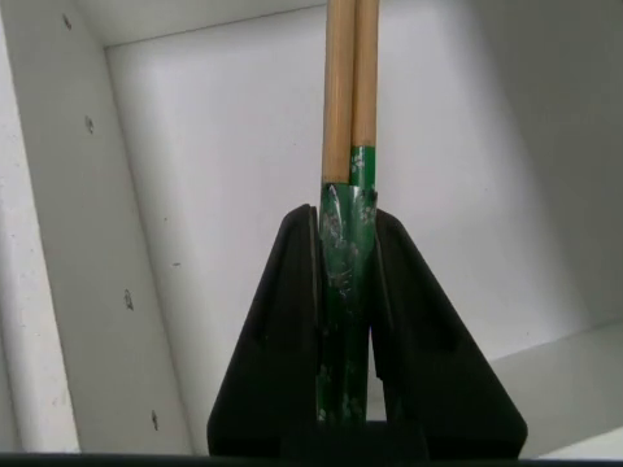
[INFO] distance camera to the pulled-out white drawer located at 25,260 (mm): 157
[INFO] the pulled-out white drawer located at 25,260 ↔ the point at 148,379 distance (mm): 99
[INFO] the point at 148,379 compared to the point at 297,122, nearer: point at 148,379
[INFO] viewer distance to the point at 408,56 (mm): 317
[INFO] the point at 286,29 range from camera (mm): 316
